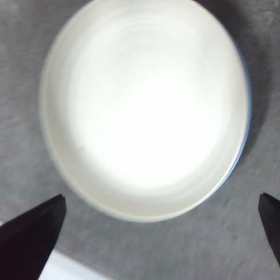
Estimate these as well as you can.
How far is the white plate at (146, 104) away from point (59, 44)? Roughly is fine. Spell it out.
one hundred fifteen millimetres

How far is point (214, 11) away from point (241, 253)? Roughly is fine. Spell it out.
two hundred twenty-three millimetres

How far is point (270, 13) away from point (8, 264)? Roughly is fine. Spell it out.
two hundred thirty-four millimetres

